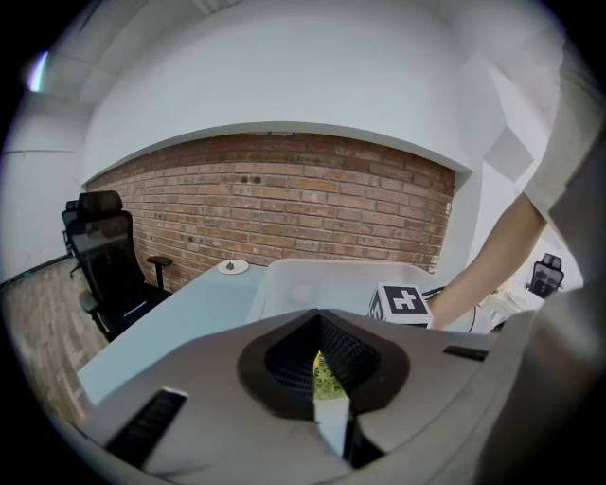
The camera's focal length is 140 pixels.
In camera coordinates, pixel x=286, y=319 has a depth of 3 inches.
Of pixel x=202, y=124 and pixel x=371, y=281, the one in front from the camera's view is pixel x=371, y=281.
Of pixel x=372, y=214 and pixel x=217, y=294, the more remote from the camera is pixel x=372, y=214.
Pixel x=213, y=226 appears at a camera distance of 27 inches.
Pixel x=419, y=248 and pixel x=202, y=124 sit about 49 inches from each other.
